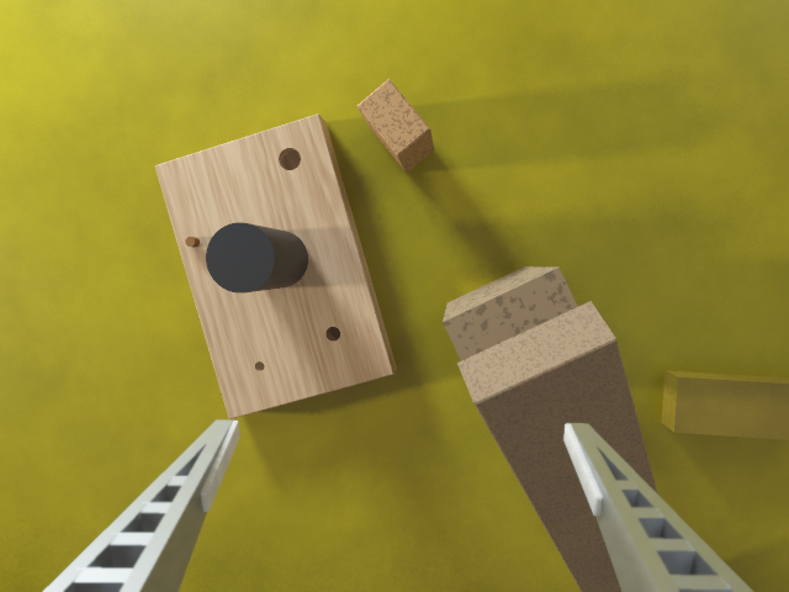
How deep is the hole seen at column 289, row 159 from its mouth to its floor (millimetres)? 9
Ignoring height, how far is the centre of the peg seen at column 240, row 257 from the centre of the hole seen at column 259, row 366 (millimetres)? 59
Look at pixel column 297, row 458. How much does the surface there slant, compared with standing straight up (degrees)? 90
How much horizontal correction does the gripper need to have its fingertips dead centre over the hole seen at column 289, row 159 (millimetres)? 119
